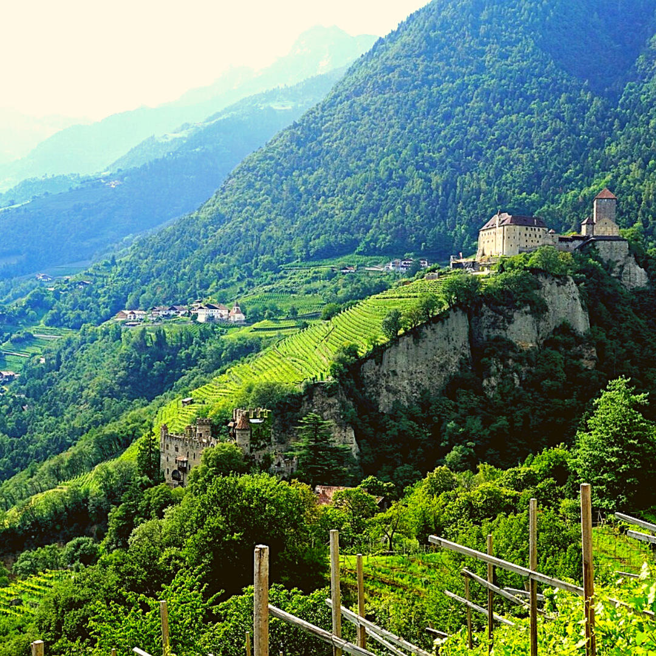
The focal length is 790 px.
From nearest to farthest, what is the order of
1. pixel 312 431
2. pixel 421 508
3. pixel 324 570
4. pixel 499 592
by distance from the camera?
1. pixel 499 592
2. pixel 324 570
3. pixel 421 508
4. pixel 312 431

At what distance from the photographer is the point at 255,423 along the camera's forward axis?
171ft

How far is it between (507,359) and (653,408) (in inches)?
498

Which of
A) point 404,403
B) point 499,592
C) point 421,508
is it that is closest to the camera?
point 499,592

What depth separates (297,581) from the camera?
32.6 meters

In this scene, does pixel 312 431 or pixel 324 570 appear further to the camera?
pixel 312 431

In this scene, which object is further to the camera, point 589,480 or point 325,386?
point 325,386

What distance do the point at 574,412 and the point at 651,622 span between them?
5914cm

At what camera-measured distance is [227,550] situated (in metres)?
34.4

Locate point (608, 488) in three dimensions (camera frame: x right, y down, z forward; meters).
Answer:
(15.19, 8.67, 42.72)

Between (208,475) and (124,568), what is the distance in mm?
10692

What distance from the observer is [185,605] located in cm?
2464

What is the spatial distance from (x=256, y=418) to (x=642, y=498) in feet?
81.1

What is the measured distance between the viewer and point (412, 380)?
67.3m

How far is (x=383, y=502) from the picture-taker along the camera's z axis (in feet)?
163

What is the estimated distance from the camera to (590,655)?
980 centimetres

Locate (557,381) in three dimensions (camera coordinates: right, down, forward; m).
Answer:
(20.00, 4.69, 68.75)

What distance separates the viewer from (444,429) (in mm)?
63125

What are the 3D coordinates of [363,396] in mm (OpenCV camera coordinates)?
(2916, 5658, 64688)

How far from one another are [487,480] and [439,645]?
3198 cm

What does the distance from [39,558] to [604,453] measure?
37.0 meters

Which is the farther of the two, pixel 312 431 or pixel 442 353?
pixel 442 353

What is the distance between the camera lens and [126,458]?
62.4 metres
